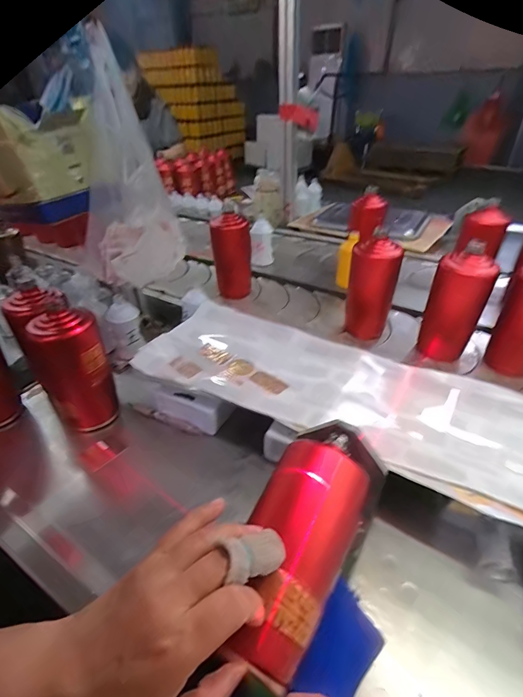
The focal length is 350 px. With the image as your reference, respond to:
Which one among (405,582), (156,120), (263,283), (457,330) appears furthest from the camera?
(156,120)

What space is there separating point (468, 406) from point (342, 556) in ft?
1.013

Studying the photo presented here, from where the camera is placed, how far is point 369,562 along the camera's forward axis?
35.9cm

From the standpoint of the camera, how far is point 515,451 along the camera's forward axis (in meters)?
0.425

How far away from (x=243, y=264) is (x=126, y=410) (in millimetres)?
396

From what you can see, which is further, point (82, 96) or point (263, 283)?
point (263, 283)

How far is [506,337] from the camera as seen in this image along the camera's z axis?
0.548 m

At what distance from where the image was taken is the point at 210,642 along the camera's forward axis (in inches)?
7.66

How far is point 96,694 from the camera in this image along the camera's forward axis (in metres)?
0.184

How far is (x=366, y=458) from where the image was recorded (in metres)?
0.343

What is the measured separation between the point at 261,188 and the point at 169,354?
0.811m

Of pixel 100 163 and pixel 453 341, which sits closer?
pixel 100 163

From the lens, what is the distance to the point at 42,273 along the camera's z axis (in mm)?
705

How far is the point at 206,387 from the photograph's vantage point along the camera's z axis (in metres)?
0.513

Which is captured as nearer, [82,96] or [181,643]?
[181,643]

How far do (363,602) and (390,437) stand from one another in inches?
6.88

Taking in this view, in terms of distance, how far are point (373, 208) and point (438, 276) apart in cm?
30.4

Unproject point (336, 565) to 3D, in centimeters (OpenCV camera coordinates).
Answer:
(6.1, 17.6, 28.4)

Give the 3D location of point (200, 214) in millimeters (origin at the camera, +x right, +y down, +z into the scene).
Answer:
(-199, -437, 1151)

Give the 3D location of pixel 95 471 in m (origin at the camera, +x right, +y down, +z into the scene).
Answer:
(-0.216, 0.160, 0.456)

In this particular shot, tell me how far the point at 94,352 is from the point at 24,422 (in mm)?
185

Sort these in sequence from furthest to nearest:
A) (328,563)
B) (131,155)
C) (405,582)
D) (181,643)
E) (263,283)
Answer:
(263,283), (131,155), (405,582), (328,563), (181,643)

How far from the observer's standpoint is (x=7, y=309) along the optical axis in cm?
47.5
